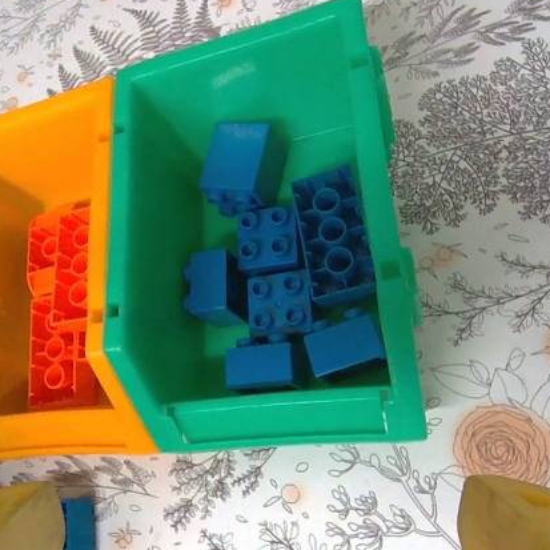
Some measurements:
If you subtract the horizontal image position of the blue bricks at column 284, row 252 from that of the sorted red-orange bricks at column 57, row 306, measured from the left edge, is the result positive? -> No
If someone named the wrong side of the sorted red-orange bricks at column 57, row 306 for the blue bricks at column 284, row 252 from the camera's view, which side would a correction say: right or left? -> Right
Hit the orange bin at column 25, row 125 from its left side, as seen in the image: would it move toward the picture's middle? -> Yes
